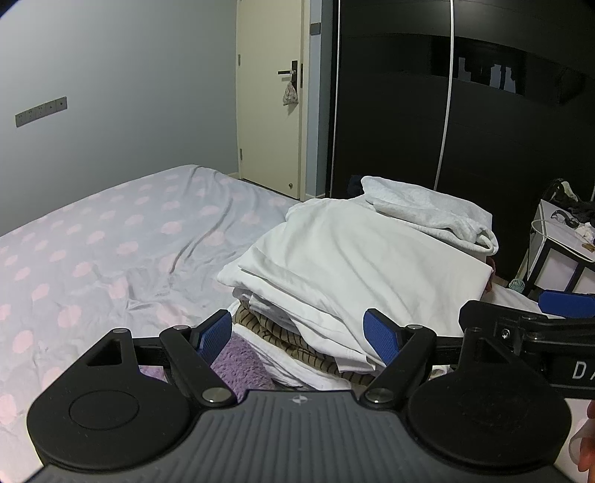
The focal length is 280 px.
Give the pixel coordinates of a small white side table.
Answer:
[565,245]

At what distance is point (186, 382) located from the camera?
0.211ft

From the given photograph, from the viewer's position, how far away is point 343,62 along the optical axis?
156.2 centimetres

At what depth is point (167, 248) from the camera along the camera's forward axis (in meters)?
0.676

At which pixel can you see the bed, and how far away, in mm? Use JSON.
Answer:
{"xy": [112, 242], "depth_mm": 690}

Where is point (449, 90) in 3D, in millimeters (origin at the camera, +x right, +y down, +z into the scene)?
(833, -867, 1195)

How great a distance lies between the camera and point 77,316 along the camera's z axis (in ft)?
1.412

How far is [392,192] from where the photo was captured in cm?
53.6

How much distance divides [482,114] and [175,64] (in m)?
2.219

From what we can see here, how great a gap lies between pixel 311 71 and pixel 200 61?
39.31 inches

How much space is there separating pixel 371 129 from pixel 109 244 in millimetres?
1604

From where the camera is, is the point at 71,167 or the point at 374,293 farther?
the point at 71,167

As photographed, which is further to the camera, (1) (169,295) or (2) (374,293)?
(1) (169,295)

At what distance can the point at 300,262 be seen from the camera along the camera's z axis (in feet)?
1.200

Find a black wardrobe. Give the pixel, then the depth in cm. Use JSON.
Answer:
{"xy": [465, 130], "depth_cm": 123.3}

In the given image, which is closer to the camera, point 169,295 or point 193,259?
point 169,295

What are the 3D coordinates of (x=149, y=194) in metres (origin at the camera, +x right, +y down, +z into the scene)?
(-0.634, -0.217, 1.026)

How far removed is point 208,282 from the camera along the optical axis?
1.860 ft

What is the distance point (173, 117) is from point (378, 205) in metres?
2.127

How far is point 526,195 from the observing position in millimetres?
1116

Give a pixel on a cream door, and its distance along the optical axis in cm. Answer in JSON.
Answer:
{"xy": [275, 104], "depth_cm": 202.4}
